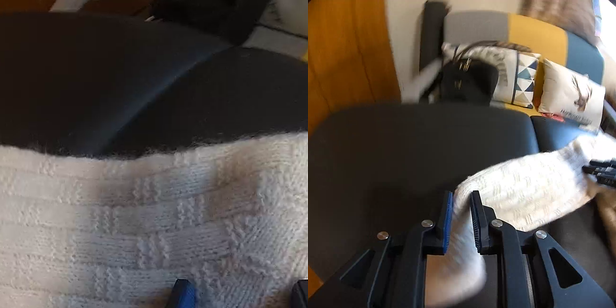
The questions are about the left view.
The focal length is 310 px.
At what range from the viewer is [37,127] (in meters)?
0.23

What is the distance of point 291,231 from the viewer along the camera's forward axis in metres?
0.11

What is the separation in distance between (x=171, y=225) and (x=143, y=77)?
0.13 m

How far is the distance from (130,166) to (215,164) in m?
0.05

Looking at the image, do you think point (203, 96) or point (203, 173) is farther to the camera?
point (203, 96)

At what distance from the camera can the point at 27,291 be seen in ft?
0.46

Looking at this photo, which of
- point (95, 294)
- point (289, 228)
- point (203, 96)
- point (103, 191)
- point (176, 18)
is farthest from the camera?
point (176, 18)

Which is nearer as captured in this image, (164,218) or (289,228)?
(289,228)

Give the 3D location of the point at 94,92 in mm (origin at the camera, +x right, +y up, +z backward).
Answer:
(-49, 49, -238)

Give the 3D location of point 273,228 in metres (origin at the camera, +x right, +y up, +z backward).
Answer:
(0.047, -0.029, -0.112)

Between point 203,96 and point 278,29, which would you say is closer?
point 203,96

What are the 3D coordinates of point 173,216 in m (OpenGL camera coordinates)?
(0.009, -0.029, -0.142)

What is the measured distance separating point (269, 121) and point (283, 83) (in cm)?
4.2

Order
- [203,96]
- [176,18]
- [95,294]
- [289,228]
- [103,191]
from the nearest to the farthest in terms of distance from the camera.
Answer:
[289,228], [95,294], [103,191], [203,96], [176,18]

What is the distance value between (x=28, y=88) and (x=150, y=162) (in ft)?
0.58

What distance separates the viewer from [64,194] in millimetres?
176

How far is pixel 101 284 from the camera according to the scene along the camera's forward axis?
0.435ft

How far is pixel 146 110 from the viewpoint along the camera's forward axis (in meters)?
0.21

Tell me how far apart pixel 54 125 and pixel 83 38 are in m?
0.14

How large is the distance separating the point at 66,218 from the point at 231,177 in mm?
93

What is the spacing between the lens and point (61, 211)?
0.551ft

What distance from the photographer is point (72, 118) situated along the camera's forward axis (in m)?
0.22

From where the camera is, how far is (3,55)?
0.37 metres
